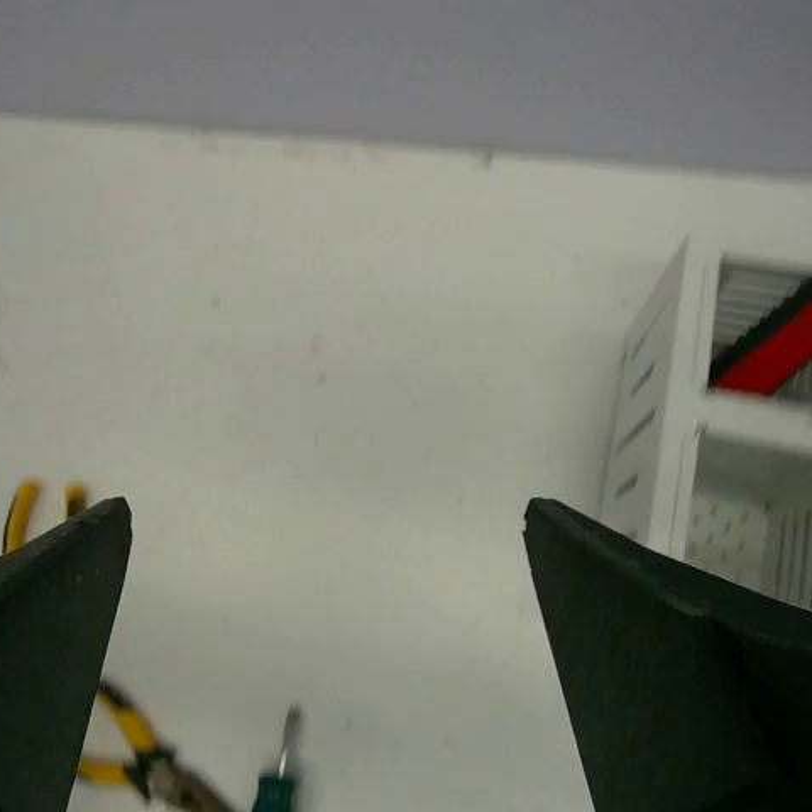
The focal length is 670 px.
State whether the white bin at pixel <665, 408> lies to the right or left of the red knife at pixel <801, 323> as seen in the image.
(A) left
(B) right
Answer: (A)
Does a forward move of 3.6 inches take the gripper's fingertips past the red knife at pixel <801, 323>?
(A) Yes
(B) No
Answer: (B)
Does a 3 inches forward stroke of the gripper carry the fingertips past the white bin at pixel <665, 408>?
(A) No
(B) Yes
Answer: (A)
